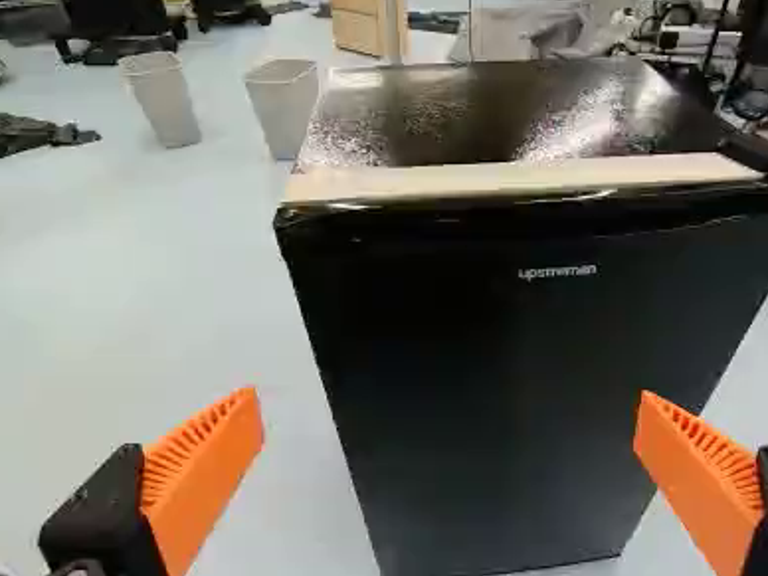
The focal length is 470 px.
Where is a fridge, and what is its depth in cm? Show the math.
Pixel: (535, 369)
Edges: (304, 330), (761, 307)
Span in the image = √((761 - 304)² + (330 - 307)²) = 458 px
Physical span ≈ 46.7 cm
Distance = focal length · physical span / span in the image = 470 · 46.7 / 458 = 47.9 cm
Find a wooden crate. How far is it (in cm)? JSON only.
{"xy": [369, 6], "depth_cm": 327.0}
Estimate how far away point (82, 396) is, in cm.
122.5
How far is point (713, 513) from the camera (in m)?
0.130
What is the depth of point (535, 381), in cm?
53.1
